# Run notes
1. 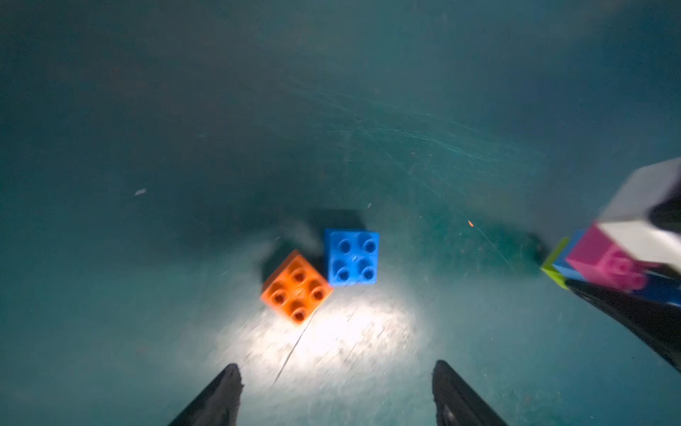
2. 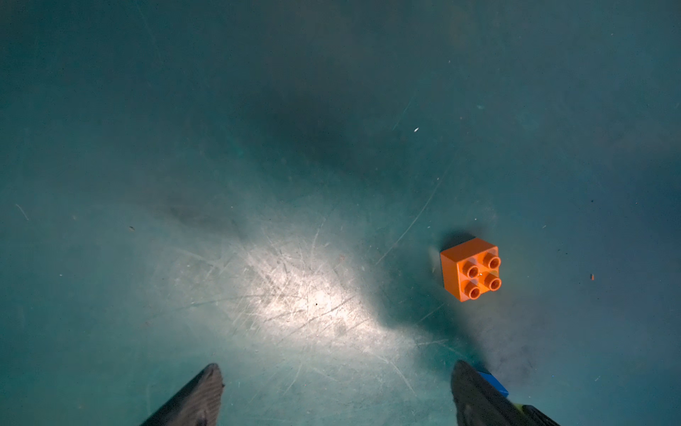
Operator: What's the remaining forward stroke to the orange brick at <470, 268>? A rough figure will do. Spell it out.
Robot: Seven centimetres
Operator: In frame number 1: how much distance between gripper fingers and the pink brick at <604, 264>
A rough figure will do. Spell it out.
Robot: Eighteen centimetres
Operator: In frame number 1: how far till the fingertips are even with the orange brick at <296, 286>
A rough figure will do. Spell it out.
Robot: Five centimetres
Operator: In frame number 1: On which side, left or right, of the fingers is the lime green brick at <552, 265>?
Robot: Right
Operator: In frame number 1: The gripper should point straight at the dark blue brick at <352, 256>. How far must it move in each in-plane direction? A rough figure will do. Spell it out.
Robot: Right: one centimetre; up: one centimetre
